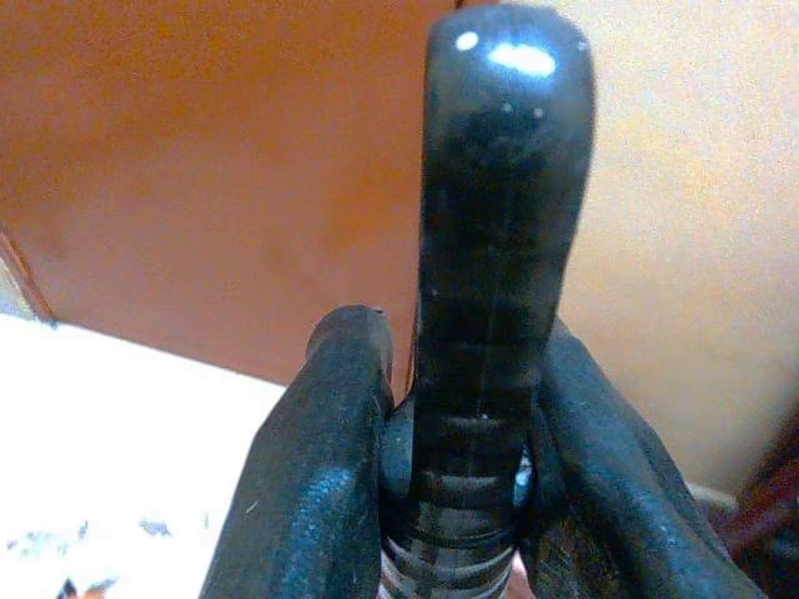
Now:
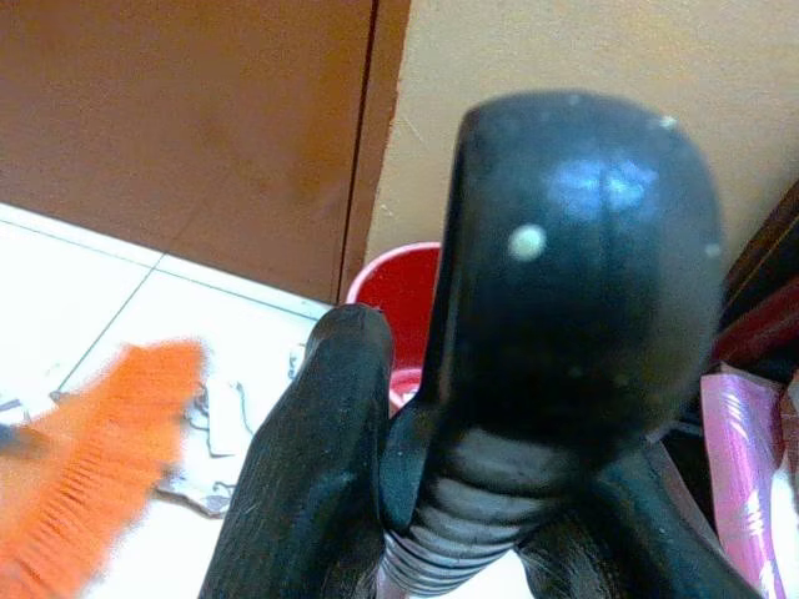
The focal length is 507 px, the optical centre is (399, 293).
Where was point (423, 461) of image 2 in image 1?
on the gripper
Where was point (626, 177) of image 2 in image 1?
moved
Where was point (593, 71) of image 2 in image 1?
[653, 206]
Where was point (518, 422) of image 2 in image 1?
on the gripper
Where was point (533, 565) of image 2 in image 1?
on the gripper
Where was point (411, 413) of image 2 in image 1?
on the gripper
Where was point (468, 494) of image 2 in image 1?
moved
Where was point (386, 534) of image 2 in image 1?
on the gripper
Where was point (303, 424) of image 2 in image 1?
on the gripper
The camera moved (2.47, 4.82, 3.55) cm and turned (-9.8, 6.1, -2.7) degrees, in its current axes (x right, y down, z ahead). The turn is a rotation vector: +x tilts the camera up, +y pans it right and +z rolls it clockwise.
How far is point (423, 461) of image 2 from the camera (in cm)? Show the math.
Match in image 1: it moves with the camera, so can't triangulate
Estimated depth ≈ 6.3 cm
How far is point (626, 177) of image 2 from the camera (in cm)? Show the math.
Match in image 1: it moved, so can't triangulate
Estimated depth ≈ 5.1 cm
